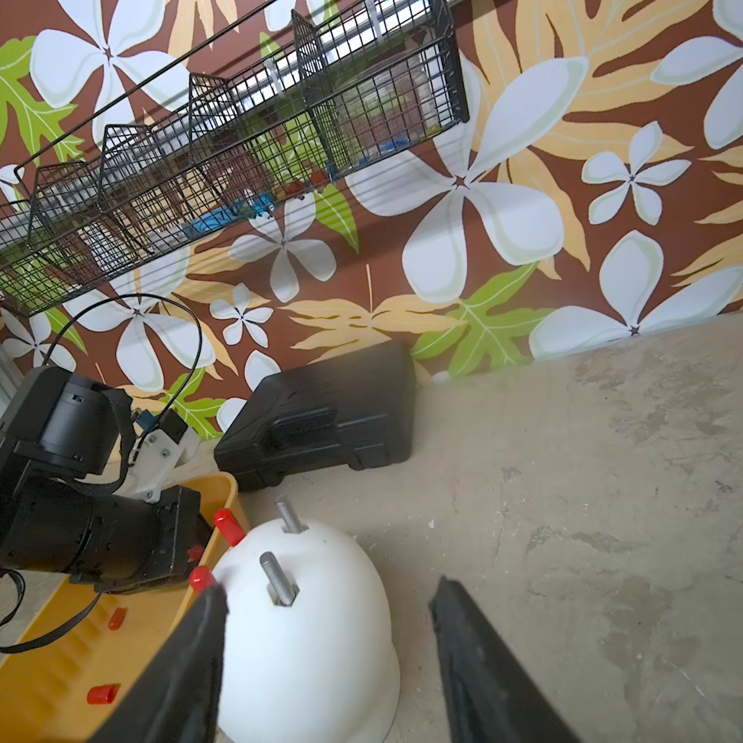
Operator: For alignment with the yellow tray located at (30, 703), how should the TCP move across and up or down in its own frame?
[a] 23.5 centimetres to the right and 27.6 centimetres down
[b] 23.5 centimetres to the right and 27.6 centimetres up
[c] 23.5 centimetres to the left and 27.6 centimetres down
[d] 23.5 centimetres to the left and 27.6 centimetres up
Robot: c
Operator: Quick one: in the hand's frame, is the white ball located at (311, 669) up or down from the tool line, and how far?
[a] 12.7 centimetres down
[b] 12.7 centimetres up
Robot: a
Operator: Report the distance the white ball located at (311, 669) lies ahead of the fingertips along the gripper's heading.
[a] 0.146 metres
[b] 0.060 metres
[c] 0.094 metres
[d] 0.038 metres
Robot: b
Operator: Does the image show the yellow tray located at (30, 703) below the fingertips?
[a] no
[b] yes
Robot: b
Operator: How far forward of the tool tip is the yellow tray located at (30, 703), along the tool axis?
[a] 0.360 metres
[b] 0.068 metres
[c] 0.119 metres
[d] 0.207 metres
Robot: c
